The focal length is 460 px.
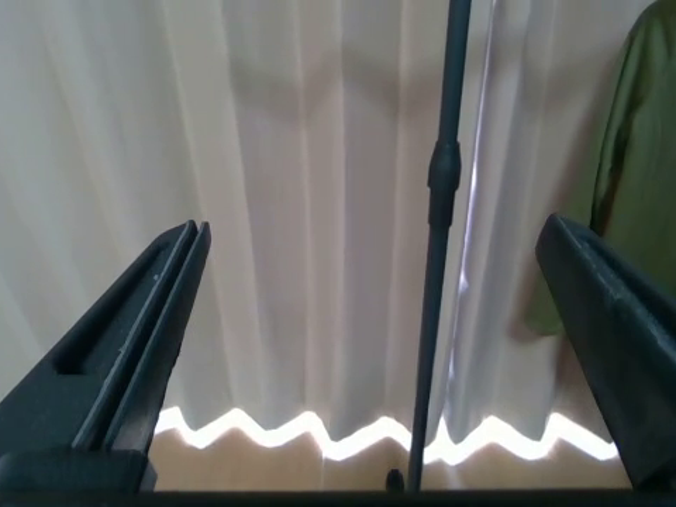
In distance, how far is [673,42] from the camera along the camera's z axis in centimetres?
52.8

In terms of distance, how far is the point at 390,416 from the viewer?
98.3 cm

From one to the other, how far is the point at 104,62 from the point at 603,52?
68.7cm

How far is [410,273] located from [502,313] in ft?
0.612

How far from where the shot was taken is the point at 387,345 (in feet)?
2.910

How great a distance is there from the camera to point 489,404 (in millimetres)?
940

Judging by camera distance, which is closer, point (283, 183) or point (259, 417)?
point (283, 183)

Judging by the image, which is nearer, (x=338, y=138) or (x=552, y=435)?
(x=338, y=138)

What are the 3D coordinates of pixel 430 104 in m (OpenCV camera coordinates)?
(0.132, -0.213, 0.653)

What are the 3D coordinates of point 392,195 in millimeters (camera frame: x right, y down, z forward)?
(86, -93, 725)

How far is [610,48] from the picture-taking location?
0.592m

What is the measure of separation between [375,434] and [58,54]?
91.8cm

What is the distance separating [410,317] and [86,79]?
2.125 ft

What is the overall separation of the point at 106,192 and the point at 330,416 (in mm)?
621

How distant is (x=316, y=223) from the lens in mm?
754

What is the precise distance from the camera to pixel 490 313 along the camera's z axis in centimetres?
81.5

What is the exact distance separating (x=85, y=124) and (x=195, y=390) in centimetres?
59.3

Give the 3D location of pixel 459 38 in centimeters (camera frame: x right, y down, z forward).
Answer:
(9.2, -16.1, 34.2)

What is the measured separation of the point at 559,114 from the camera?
0.641m

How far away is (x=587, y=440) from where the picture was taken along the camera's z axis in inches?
38.44
